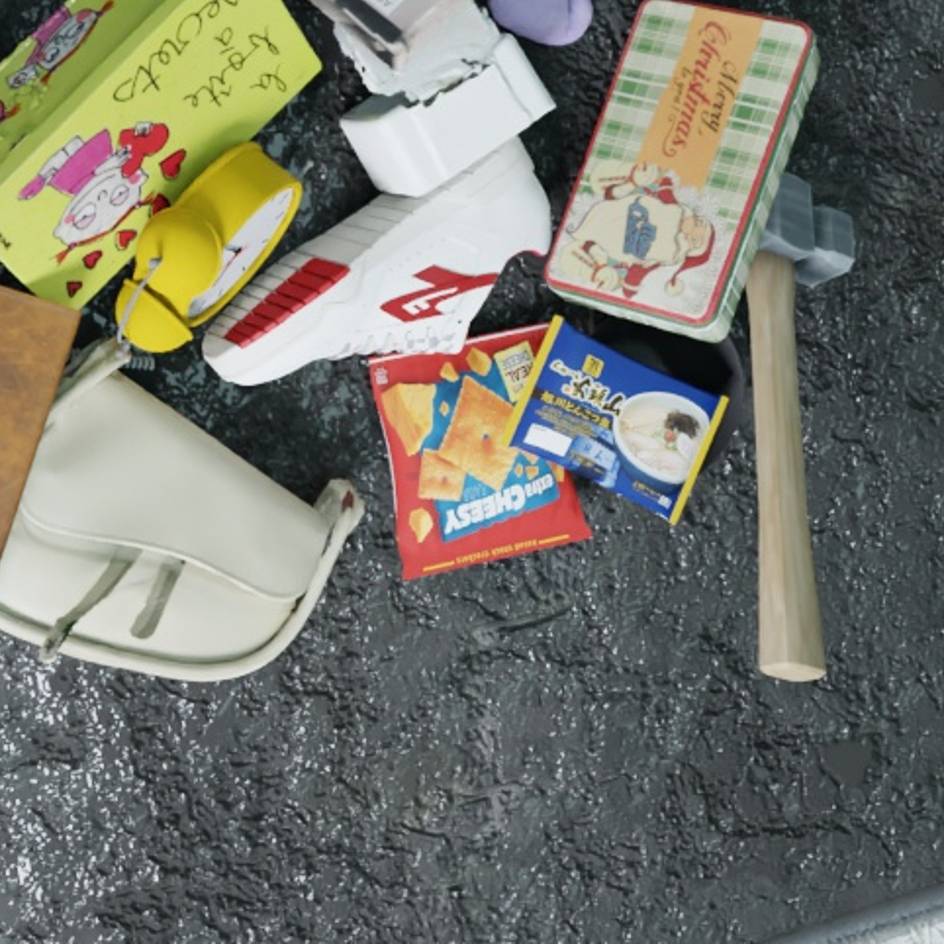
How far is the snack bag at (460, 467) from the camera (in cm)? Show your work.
Edge pixels: (468, 340), (515, 556)
Physical span: about 14.3 cm
Span in the image = sqrt((515 - 468)^2 + (556 - 340)^2) = 221 px
Focal length: about 1800 px
Depth = focal length * physical span / span in the image = 1800 * 14.3 / 221 = 116.5 cm
